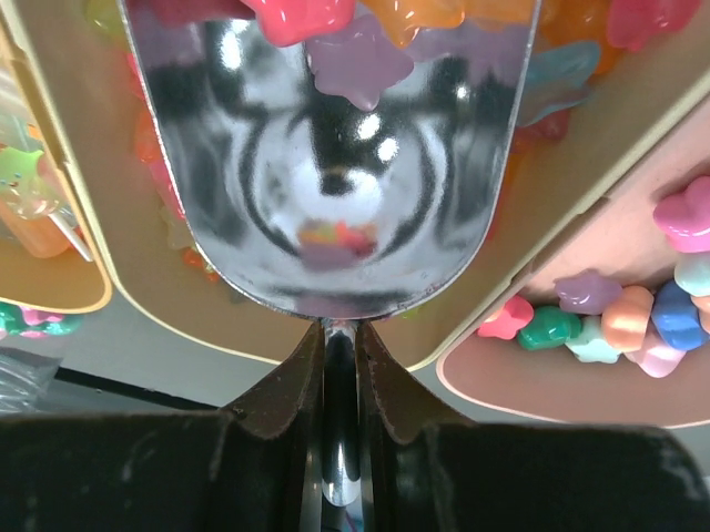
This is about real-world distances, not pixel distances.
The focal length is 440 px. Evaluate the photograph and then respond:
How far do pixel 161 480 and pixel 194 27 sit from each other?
7.4 centimetres

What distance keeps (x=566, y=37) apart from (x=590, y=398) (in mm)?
145

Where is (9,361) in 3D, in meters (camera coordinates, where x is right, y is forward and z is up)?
(-0.197, 0.245, -0.053)

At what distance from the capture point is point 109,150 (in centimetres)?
10.1

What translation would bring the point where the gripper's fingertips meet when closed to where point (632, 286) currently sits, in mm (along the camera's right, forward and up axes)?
(103, 5, 14)

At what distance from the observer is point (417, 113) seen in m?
0.086

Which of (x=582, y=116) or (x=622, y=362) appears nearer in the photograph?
(x=582, y=116)

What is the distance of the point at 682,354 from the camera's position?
154mm

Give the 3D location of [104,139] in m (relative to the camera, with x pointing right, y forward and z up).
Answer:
(-0.057, 0.097, 0.030)

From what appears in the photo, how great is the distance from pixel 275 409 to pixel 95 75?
0.077 m

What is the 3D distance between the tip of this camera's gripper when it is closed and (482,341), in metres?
0.061

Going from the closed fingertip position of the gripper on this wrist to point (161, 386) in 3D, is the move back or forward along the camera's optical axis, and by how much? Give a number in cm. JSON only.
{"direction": "forward", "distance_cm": 20.9}

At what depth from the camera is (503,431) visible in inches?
1.31

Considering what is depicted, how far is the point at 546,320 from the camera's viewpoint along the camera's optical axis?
165 millimetres

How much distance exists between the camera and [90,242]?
0.376 feet

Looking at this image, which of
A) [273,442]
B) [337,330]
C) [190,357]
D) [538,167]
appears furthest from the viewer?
[190,357]

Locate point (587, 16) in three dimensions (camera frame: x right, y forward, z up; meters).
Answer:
(0.041, 0.075, 0.044)

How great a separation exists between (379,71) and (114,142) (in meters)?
0.065

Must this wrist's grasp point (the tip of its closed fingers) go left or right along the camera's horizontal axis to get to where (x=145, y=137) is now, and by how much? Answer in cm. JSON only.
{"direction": "left", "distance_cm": 5.0}

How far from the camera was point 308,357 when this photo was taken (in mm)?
106

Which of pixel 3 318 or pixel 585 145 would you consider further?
pixel 3 318

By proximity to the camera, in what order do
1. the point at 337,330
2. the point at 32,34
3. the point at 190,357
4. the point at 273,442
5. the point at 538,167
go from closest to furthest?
the point at 273,442 → the point at 32,34 → the point at 538,167 → the point at 337,330 → the point at 190,357

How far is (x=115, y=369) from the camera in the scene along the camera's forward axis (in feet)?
1.114

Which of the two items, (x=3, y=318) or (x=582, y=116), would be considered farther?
(x=3, y=318)

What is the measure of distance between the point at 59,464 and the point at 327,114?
73 millimetres

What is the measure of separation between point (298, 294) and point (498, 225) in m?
0.054

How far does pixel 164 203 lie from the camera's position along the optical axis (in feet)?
0.448
